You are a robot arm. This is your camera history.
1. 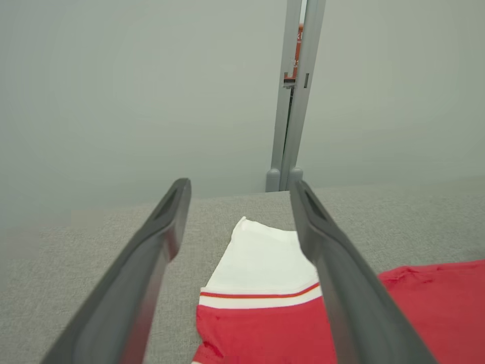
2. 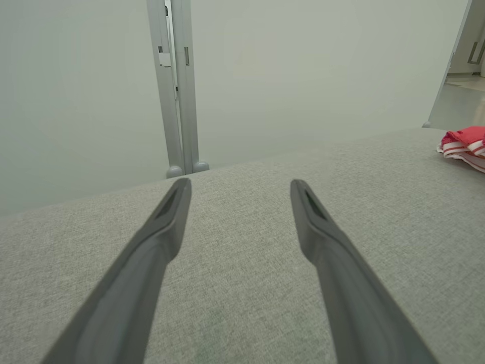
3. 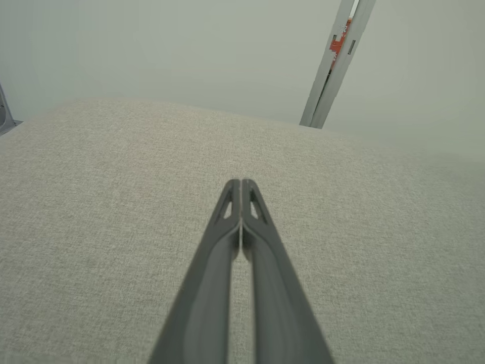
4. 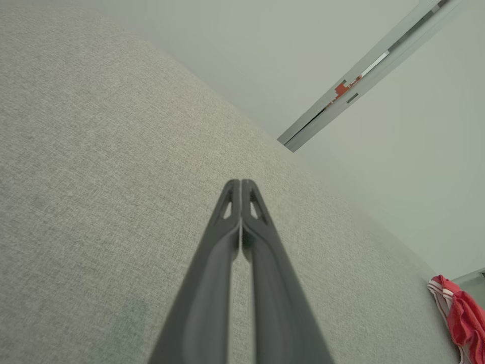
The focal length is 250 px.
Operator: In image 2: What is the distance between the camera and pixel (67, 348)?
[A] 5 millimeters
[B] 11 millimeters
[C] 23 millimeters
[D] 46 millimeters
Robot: D
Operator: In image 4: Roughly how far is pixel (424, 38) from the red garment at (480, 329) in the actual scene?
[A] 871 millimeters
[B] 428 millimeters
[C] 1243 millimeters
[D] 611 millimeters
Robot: D
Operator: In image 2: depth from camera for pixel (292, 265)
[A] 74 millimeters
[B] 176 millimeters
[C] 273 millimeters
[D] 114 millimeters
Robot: B
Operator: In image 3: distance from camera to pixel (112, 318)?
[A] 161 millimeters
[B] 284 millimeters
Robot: A
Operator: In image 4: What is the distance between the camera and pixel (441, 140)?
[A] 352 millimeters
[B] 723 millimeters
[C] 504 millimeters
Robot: B
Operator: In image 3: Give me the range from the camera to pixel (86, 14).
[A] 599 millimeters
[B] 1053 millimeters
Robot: A
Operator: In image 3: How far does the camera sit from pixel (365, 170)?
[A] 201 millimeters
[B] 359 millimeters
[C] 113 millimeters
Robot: B
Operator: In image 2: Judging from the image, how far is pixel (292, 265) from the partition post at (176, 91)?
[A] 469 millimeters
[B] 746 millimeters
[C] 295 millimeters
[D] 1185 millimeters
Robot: A
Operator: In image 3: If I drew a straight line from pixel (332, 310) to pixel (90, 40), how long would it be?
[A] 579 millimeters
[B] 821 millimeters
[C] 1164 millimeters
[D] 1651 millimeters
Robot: B
